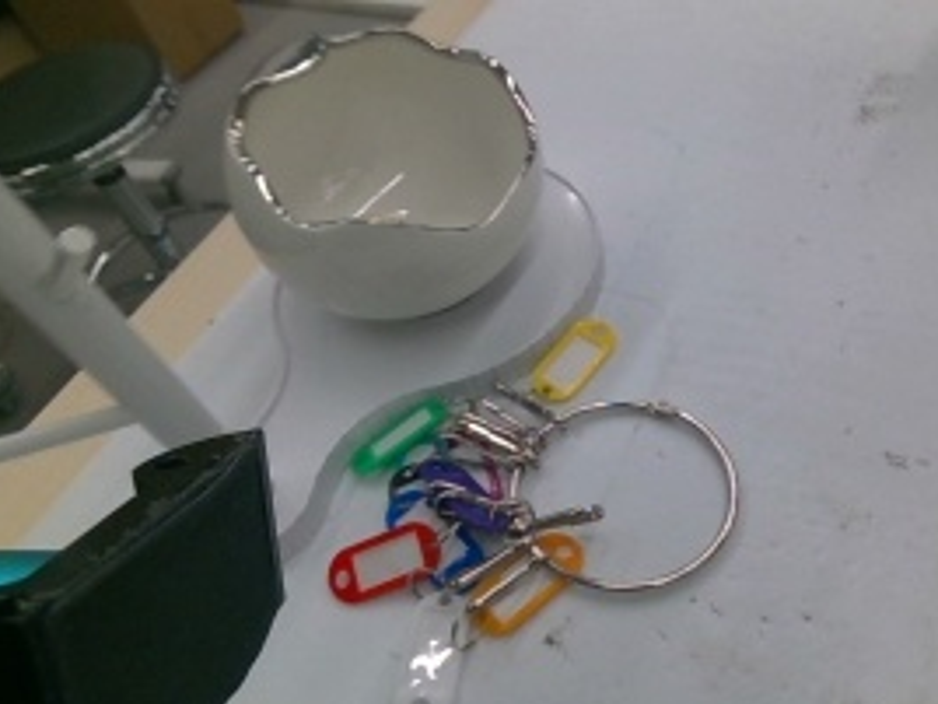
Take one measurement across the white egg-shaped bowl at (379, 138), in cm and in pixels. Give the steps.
True size: about 12.5 cm
Edges: (225, 175), (540, 175)
Size in pixels = 540 - 225 = 315 px
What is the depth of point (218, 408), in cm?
35.5
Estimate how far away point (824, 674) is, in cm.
24.8
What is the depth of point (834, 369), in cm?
31.8
